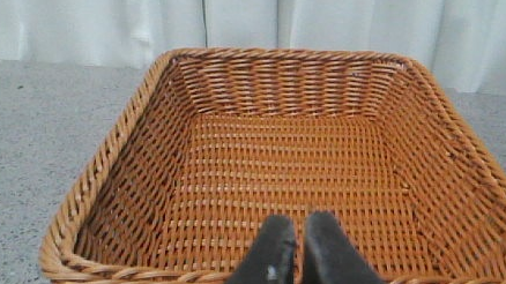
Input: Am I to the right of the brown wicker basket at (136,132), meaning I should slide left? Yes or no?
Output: yes
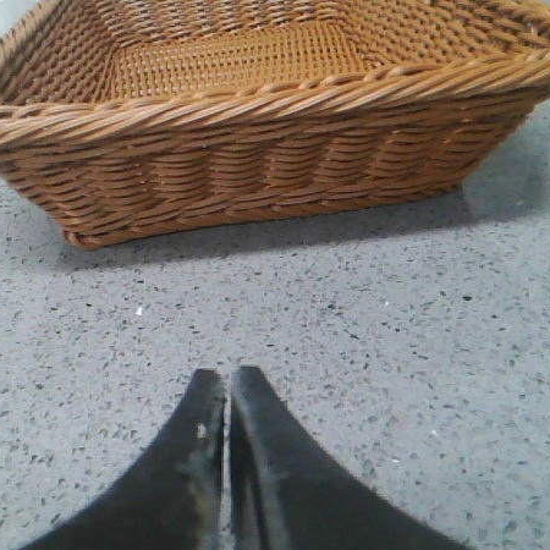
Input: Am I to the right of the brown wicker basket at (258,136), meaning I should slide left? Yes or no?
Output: no
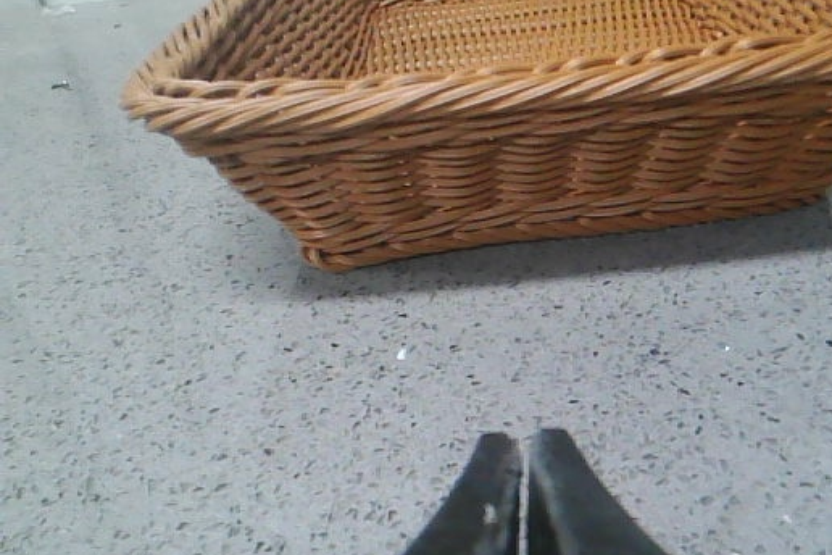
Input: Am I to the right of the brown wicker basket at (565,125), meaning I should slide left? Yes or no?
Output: no
